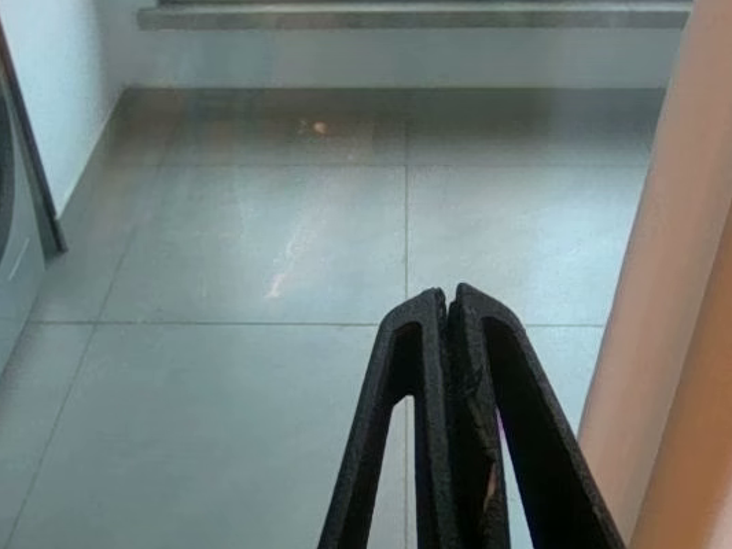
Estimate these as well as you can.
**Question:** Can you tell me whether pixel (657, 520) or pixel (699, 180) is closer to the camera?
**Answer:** pixel (699, 180)

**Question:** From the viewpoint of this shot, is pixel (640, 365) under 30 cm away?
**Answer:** no

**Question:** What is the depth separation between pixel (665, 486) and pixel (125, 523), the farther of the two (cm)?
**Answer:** approx. 62 cm

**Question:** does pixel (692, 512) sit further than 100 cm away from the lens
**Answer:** no

